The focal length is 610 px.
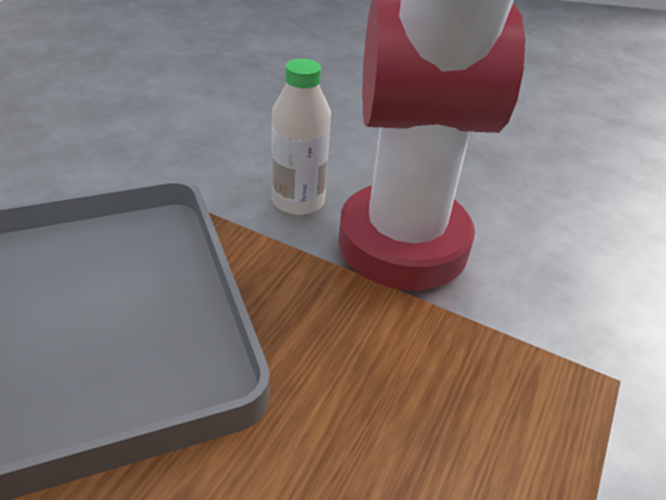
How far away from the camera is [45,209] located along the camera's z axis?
21.13 inches

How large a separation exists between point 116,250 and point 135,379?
143 mm

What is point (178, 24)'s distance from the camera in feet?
3.023

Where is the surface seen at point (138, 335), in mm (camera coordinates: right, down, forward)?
(-146, 65, 460)

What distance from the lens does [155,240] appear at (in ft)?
1.781

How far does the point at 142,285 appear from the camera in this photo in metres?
0.499

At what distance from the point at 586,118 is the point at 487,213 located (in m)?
0.272

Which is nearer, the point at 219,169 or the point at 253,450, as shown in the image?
the point at 253,450

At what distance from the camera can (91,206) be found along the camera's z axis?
0.552 m

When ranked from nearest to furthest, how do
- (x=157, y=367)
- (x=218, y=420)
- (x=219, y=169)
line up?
(x=218, y=420) < (x=157, y=367) < (x=219, y=169)

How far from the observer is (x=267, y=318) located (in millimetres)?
486

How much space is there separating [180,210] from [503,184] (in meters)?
0.337

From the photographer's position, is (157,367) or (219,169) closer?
(157,367)

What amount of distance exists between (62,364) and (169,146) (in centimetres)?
30.2

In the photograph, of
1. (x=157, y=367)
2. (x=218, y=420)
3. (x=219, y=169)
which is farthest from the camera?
(x=219, y=169)

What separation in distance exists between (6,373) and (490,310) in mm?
371

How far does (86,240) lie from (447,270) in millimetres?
315

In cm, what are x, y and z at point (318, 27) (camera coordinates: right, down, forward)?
(-2.2, -34.6, 94.9)

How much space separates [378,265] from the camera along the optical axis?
0.506 metres

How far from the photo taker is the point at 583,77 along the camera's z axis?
0.874m

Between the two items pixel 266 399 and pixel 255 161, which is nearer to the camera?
pixel 266 399

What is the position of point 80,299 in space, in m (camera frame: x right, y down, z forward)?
(-0.200, 0.039, 0.483)

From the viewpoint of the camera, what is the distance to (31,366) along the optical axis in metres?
0.433
